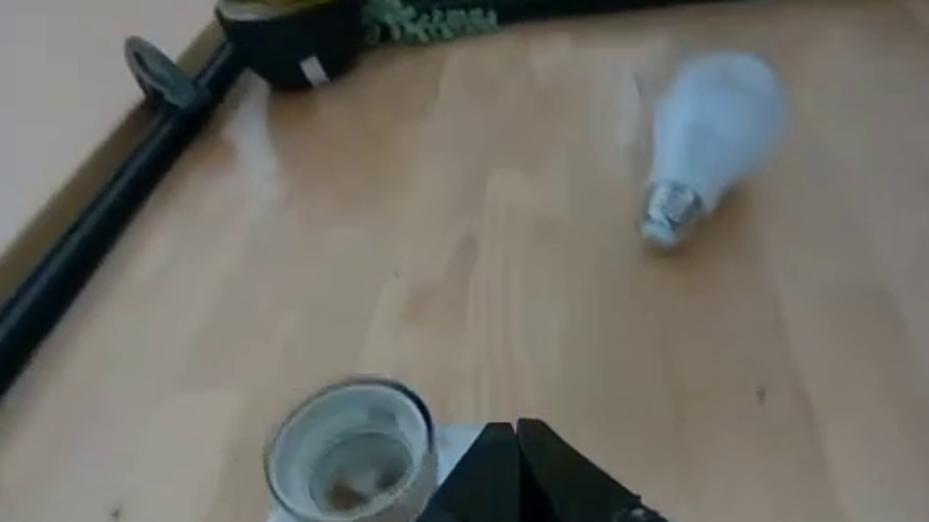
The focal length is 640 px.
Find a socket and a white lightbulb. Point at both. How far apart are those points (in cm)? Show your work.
Socket: at (351, 454), depth ≈ 14.9 cm
White lightbulb: at (712, 120), depth ≈ 28.3 cm
Difference across the image ≈ 18.8 cm
Depth difference = 28.3 - 14.9 = 13.4 cm
Total distance = √(difference across the image² + depth difference²) = √(18.8² + 13.4²) = 23.1 cm
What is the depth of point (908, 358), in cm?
22.7
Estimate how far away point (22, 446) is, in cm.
26.2
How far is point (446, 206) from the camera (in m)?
0.330
